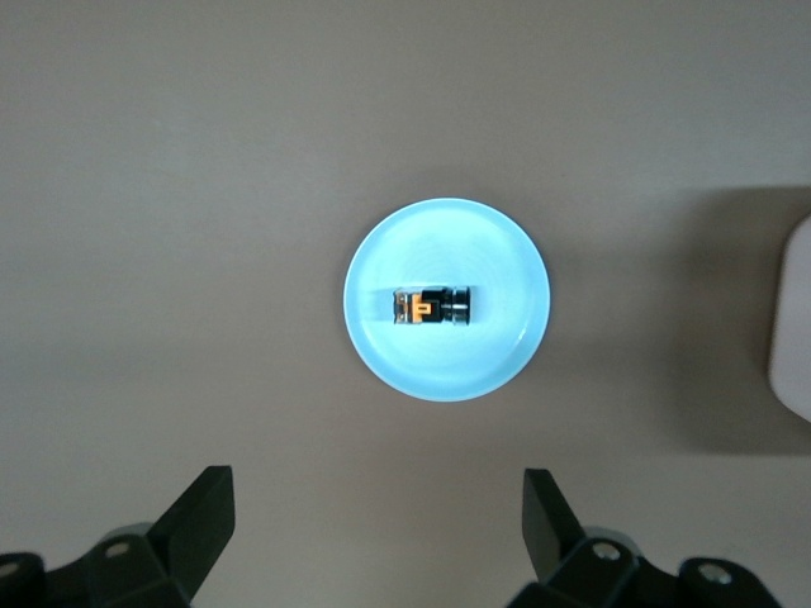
In the wrist camera image, what side-to-side and up-down translation aligns the tool tip with the orange switch at (431,304)? Roughly is fine.
=> Adjust 29 mm to the right and 43 mm up.
How far forward must the end effector still travel before its fingertips draw even with the orange switch at (431,304)? Roughly is fine.
=> About 269 mm.
